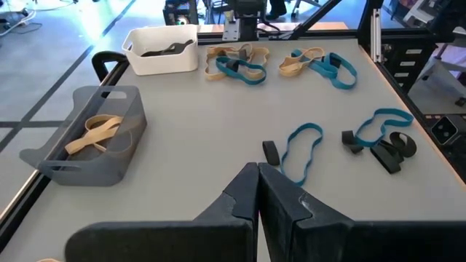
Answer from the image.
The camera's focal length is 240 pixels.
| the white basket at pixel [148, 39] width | 18.3 cm. |
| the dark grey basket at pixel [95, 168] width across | 21.3 cm. |
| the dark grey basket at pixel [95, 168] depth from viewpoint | 36.6 cm. |
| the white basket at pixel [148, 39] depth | 71.8 cm. |
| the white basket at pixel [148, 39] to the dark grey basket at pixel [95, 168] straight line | 49.3 cm. |
